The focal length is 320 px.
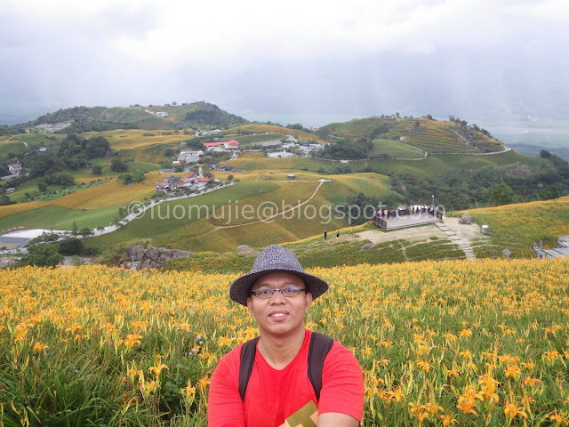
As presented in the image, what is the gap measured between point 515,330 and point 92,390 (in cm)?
518

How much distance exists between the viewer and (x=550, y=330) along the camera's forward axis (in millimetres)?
4672

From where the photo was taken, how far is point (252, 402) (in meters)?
2.09

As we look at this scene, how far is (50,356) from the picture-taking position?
2873 mm

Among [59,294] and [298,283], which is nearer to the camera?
[298,283]

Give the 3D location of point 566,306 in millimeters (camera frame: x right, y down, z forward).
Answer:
(5919, 1948, 6773)

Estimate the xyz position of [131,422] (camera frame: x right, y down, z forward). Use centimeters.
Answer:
(-124, 169, 260)

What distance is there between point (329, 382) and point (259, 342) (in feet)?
1.95

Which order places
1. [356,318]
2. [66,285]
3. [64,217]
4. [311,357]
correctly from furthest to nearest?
[64,217], [66,285], [356,318], [311,357]

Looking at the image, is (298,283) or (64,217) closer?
(298,283)

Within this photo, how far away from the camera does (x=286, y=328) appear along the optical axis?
211cm

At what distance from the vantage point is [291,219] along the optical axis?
58.1 metres

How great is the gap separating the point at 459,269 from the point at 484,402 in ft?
34.5

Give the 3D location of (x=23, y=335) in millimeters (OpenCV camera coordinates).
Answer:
(-2439, 1143, 3020)

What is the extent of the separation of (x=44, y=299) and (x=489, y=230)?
107 feet

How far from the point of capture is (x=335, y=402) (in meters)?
1.85

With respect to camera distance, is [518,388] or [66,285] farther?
[66,285]

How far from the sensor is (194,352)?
3457mm

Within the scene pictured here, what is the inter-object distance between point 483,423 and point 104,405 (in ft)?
9.37

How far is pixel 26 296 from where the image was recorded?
5156mm

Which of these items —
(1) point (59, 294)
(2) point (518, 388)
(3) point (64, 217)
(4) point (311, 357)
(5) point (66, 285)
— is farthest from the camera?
(3) point (64, 217)

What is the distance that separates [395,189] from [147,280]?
251 feet

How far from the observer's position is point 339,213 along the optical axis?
60.9m
